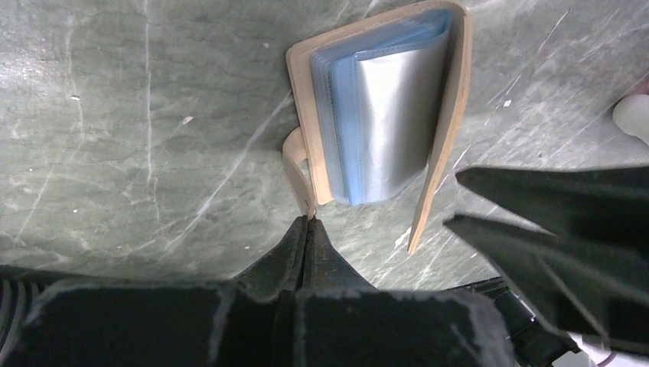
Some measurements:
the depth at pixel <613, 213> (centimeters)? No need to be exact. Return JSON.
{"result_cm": 14}
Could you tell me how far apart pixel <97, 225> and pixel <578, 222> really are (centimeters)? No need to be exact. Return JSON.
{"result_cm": 22}
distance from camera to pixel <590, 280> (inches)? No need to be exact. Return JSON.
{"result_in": 5}
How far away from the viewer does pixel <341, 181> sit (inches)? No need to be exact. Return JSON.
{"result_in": 7}
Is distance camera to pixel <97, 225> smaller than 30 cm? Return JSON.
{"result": true}
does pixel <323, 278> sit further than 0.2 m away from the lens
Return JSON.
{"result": false}
